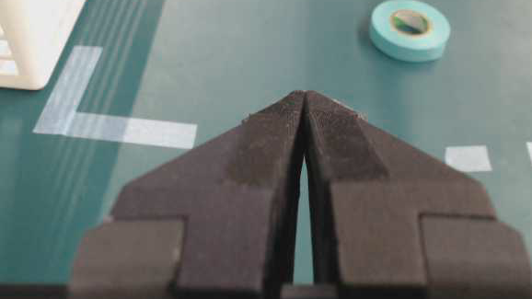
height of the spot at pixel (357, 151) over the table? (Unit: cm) 19.8
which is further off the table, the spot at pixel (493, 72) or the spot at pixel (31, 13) spot at pixel (31, 13)
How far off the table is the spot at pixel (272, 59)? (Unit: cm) 0.0
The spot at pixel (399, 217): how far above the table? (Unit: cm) 21.1
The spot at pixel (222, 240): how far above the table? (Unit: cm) 21.0
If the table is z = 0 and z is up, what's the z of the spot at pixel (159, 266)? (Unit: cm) 20.9
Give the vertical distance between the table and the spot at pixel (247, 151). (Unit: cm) 19.6
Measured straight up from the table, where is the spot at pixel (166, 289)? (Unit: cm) 20.9
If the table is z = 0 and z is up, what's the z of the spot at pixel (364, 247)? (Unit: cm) 21.1
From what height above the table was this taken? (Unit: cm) 26.3
